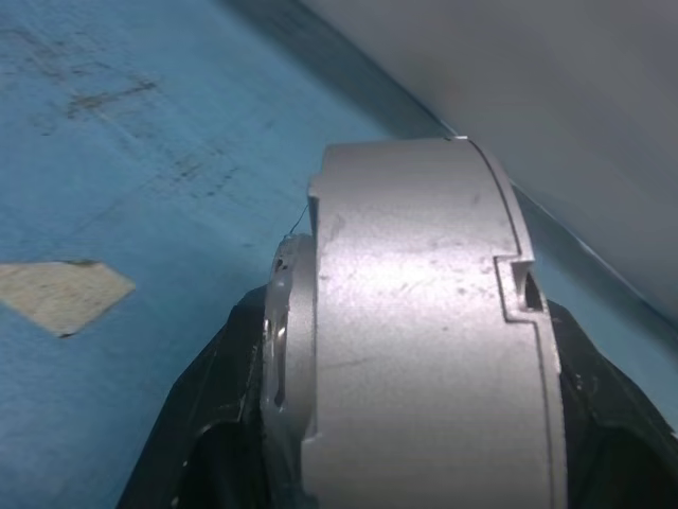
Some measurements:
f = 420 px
Query: In this image, which is closer: the spot at pixel (x=76, y=361) or the round grey lid @ (x=281, y=350)?
Result: round grey lid @ (x=281, y=350)
Query: the spot at pixel (x=265, y=228) further than 8 centimetres from cam
True or false?
Result: True
Query: What's the range from the camera to the spot at pixel (x=29, y=403), in cm? Just the number.
Result: 8.4
Query: depth from camera for the spot at pixel (x=516, y=319)
Report lengths in cm. Just the number.
Result: 6.1
Query: Which is the far one, the spot at pixel (x=529, y=332) or the spot at pixel (x=128, y=118)?
Result: spot at pixel (x=128, y=118)
